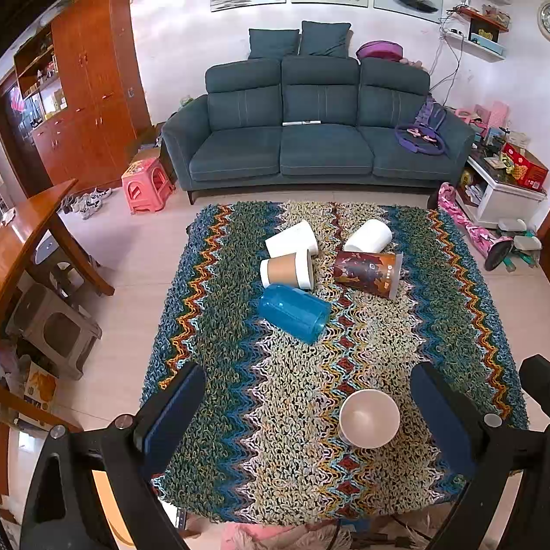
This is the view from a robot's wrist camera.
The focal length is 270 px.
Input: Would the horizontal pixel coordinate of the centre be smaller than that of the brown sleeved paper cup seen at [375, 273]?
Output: Yes
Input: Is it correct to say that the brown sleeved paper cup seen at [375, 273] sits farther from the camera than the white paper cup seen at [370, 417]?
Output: Yes
